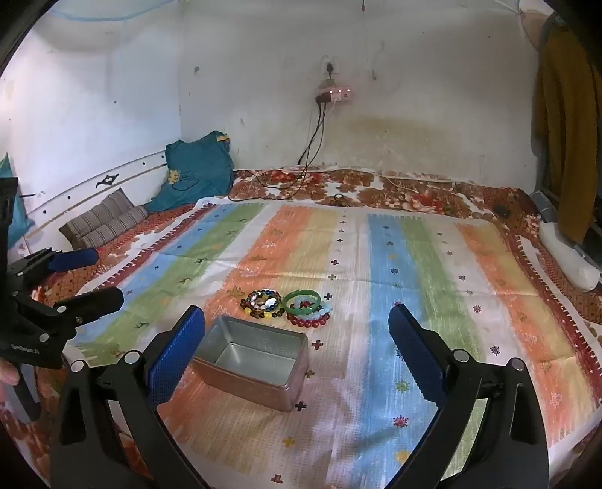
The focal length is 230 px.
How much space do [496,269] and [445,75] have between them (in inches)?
35.10

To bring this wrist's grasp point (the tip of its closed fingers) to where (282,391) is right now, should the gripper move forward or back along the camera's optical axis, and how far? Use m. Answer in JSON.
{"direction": "forward", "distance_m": 0.094}

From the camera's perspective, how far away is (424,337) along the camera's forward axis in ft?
0.263

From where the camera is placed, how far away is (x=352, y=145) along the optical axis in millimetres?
1023

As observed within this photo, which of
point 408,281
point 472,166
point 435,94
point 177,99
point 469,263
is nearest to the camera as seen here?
point 408,281

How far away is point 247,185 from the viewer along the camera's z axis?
3.503ft

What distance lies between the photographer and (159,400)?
0.193ft

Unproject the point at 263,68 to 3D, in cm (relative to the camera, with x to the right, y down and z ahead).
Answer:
(-19.2, -92.6, 93.1)

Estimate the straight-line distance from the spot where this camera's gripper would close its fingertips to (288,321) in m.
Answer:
0.294

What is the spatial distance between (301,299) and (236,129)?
1.104 meters

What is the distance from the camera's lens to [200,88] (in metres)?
1.067

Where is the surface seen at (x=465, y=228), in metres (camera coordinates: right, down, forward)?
(0.597, -0.065, 0.683)

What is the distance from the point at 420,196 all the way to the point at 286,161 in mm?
692

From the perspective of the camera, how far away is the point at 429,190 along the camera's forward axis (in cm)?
88.6

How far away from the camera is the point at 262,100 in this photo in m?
1.027

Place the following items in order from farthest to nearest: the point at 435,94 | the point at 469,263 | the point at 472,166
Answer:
the point at 472,166
the point at 435,94
the point at 469,263

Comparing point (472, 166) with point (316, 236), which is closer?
point (316, 236)

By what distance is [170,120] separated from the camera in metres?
1.118

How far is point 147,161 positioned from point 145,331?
3.545 feet

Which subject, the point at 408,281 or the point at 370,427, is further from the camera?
the point at 408,281

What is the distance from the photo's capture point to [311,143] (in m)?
1.078

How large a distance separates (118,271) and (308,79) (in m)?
1.119

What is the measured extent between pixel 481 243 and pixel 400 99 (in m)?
0.726

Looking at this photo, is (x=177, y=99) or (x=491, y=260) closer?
(x=491, y=260)

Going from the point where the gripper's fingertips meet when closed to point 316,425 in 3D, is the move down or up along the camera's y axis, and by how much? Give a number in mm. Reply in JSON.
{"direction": "down", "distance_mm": 187}

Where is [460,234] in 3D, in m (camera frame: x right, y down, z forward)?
(0.542, -0.040, 0.651)

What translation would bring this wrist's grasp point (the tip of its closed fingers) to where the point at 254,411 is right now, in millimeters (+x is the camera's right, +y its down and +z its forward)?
(-62, 182, 115)
